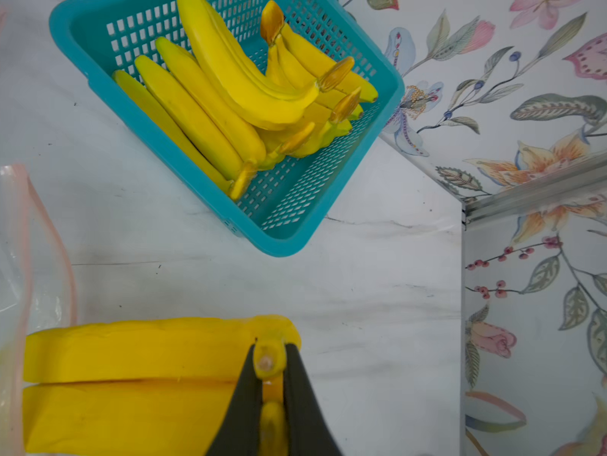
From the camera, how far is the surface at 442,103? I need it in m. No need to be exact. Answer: Close to 0.47 m.
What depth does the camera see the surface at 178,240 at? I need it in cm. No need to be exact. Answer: About 27 cm.
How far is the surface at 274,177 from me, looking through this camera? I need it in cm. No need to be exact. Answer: I'd say 35 cm.
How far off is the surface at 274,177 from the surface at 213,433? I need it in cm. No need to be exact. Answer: 28 cm or so.
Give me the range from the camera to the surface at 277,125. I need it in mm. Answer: I'd say 273 mm.
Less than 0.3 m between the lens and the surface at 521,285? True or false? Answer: False
